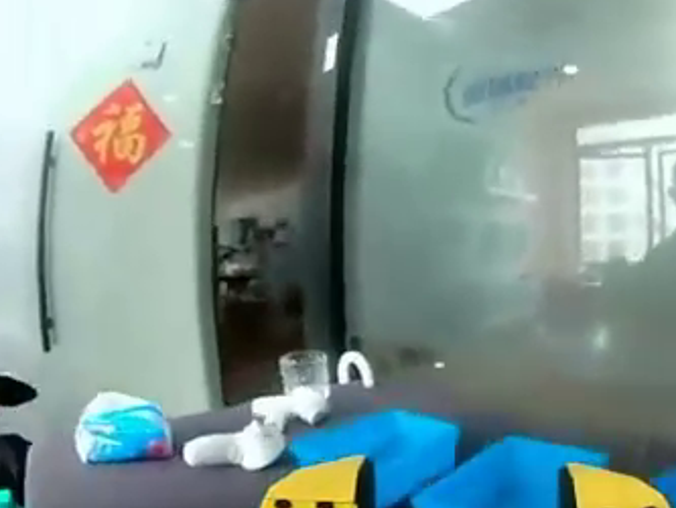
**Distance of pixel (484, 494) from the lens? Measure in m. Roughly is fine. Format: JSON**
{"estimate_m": 0.36}

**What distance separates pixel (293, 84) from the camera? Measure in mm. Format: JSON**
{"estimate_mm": 1289}

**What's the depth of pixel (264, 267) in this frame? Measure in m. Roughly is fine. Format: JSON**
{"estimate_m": 1.49}

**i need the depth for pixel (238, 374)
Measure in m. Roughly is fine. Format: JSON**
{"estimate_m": 1.72}

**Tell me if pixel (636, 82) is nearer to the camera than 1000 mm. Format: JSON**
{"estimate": true}

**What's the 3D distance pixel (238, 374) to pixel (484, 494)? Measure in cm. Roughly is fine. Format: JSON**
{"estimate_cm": 150}

